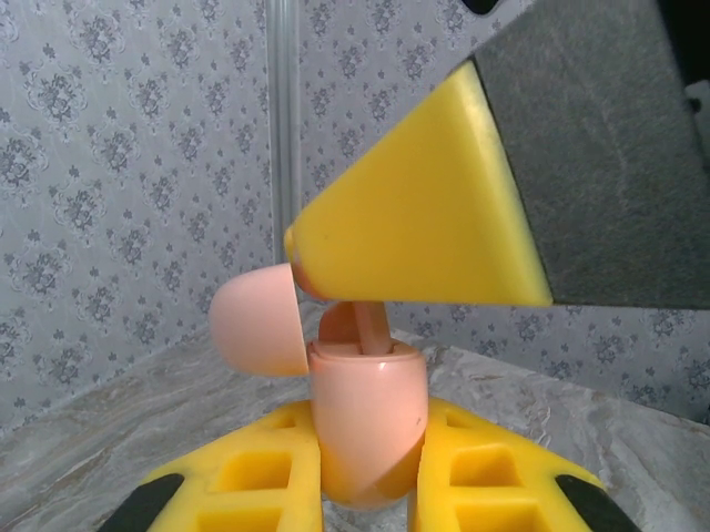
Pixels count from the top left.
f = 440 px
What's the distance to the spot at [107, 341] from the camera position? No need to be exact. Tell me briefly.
The depth at the spot at [107, 341] is 24 inches.

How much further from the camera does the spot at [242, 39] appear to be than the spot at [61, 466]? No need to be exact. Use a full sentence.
The distance from the camera to the spot at [242, 39] exceeds that to the spot at [61, 466] by 10 inches.

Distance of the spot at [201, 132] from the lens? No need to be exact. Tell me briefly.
The spot at [201, 132] sits 26 inches from the camera.

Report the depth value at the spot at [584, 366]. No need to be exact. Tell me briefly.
The depth at the spot at [584, 366] is 27 inches.

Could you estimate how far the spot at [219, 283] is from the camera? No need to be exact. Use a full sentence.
In camera coordinates, the spot at [219, 283] has a depth of 30 inches.

